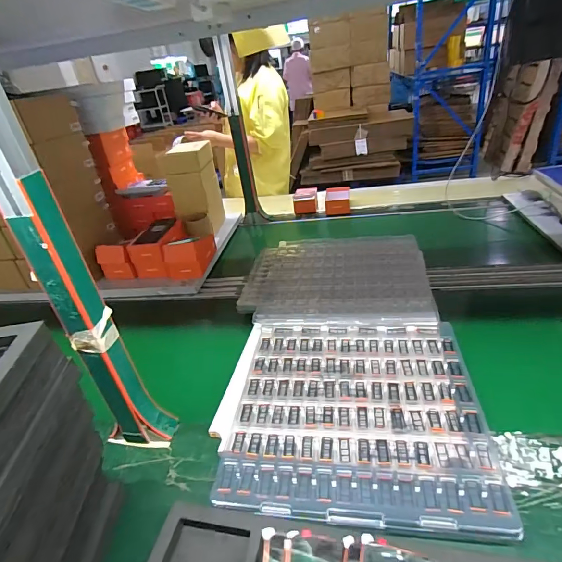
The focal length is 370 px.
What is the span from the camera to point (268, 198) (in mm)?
1514

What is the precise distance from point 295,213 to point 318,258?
508 mm

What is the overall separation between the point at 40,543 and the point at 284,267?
0.75 m

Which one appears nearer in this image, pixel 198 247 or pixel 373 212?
pixel 198 247

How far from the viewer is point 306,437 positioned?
58.6 cm

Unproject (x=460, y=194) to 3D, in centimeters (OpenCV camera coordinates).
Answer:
(76.2, -36.5, 156.0)

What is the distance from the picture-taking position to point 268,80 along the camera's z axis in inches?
63.05

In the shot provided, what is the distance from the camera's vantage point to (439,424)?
0.57 meters

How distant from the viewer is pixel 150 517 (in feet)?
1.86

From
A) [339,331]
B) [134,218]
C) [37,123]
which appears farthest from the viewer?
[134,218]

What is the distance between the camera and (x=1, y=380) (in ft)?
1.18

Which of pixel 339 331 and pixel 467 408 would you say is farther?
pixel 339 331

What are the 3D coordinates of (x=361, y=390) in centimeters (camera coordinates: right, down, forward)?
(14.1, 19.1, 65.1)

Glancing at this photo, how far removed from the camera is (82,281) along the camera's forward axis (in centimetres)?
50.2

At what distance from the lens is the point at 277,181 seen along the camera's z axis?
73.21 inches

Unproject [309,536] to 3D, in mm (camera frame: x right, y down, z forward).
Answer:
(31, 276, 403)

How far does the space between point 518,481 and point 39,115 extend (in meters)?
1.31

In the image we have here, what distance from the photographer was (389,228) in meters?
1.51

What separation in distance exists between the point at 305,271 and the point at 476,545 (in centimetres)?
66.1

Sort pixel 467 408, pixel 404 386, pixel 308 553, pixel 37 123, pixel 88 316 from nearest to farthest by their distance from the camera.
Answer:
pixel 308 553, pixel 88 316, pixel 467 408, pixel 404 386, pixel 37 123

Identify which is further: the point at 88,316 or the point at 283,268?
the point at 283,268

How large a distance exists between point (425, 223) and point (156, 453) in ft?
4.07

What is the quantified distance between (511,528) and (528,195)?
3.757ft
